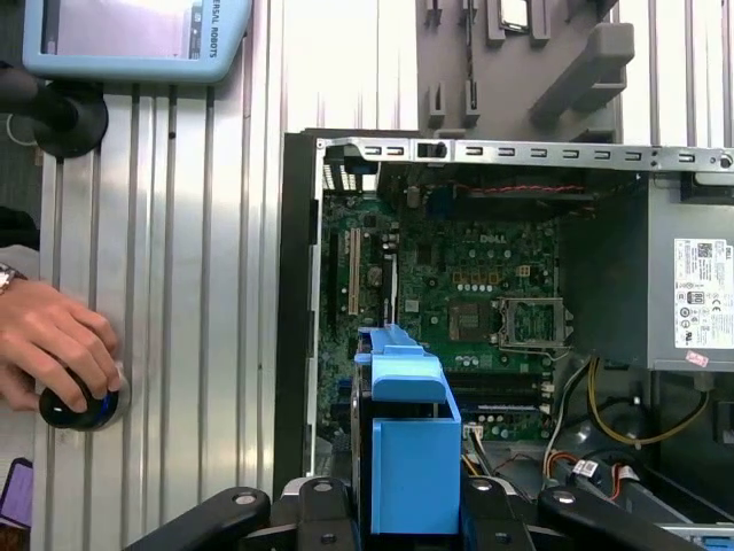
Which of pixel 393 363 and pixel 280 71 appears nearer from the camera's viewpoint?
pixel 393 363

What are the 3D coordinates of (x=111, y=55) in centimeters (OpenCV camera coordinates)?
(-25.9, -23.1, 46.1)

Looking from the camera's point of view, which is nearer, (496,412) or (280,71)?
(496,412)

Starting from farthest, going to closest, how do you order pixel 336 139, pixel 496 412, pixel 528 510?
pixel 496 412, pixel 336 139, pixel 528 510

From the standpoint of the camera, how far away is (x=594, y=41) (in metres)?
0.341

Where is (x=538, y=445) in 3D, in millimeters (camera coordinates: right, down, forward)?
(177, 168, 460)

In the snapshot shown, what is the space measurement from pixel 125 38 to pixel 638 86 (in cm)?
54.6

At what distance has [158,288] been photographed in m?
0.478

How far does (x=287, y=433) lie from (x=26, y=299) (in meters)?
0.319

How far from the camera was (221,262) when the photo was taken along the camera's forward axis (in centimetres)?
48.0

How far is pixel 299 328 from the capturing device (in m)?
0.302

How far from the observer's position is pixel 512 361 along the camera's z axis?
457 millimetres

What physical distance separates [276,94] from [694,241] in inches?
16.06

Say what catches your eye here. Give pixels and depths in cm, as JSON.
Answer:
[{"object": "black knob", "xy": [62, 412], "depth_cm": 42.1}]

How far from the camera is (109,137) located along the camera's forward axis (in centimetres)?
48.6

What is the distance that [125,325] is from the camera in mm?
478

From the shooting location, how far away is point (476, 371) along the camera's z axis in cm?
45.7

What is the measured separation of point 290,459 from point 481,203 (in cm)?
22.7
